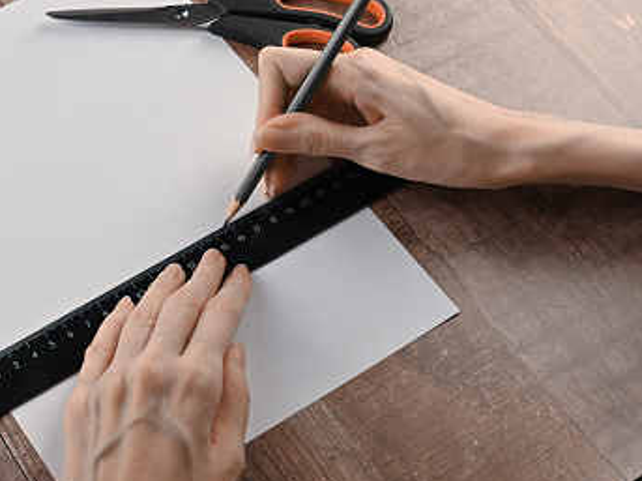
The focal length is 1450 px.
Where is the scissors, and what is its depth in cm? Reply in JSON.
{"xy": [261, 15], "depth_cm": 80.1}
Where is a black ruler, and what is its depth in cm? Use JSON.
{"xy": [85, 319], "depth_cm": 72.6}
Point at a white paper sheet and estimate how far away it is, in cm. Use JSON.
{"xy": [105, 186], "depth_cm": 76.0}
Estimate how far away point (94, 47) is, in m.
0.80
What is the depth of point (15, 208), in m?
0.75
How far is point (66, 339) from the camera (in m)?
0.72
